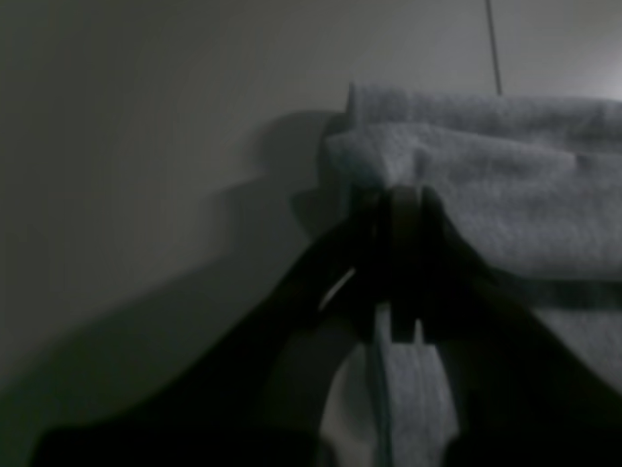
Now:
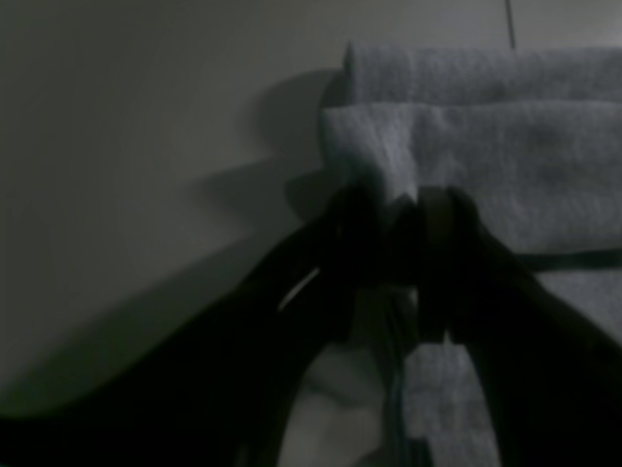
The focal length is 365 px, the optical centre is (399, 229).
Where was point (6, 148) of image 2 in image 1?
[14, 215]
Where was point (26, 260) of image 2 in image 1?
[30, 324]
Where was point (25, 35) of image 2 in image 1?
[37, 107]
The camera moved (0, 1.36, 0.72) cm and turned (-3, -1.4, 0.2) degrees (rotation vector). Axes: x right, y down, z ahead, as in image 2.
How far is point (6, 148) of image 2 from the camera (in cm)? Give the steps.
Same point in image 1: (14, 215)
Lens distortion: too large to triangulate
Depth by eye ≈ 10.0 cm
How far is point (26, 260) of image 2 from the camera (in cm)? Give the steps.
Same point in image 1: (30, 324)
Lens distortion: too large to triangulate
Depth by eye ≈ 9.8 cm
